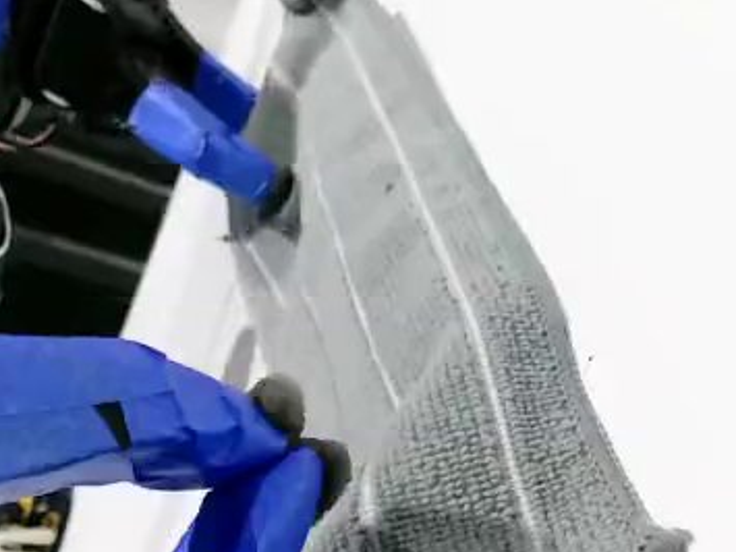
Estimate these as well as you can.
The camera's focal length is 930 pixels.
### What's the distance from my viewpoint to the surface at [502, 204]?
about 0.209 m

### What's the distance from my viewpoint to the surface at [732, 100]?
about 0.149 m

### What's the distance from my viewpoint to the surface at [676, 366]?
about 0.143 m

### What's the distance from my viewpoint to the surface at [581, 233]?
about 0.176 m

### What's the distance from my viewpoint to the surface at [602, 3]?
about 0.196 m

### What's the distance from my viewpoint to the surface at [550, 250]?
about 0.184 m

